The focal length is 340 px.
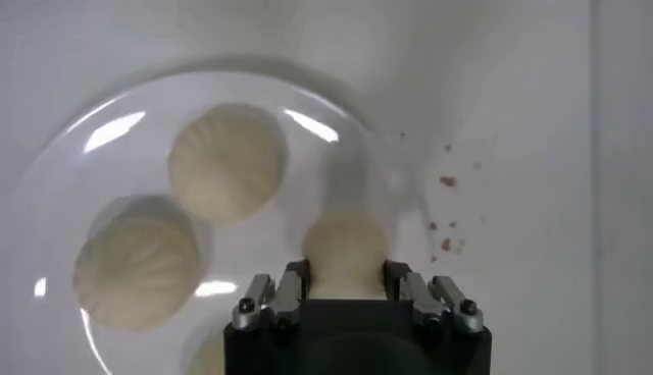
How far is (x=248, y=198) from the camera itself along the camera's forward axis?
0.240 metres

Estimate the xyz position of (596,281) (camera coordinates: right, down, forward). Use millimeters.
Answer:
(259, 88, 326)

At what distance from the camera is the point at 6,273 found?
233 mm

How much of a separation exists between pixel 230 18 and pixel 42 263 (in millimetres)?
233

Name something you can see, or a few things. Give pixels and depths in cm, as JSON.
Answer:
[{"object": "plate", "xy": [123, 154], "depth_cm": 24.8}]

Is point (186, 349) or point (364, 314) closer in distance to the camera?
point (364, 314)

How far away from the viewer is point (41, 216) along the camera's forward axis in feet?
0.772

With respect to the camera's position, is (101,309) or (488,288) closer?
(101,309)

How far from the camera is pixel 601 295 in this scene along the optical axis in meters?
0.324

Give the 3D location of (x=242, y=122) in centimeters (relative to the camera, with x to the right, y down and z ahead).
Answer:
(-6.4, -5.0, 24.5)

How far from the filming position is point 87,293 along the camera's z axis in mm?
216

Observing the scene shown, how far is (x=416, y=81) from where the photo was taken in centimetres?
30.1

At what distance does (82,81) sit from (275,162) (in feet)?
0.542

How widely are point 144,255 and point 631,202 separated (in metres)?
0.424

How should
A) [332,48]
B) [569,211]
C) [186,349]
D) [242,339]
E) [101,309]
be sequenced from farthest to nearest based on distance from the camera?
[569,211] → [332,48] → [186,349] → [101,309] → [242,339]

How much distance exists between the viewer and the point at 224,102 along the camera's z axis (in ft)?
0.834

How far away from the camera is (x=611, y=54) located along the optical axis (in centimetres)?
32.2

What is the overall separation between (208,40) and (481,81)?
9.55 inches
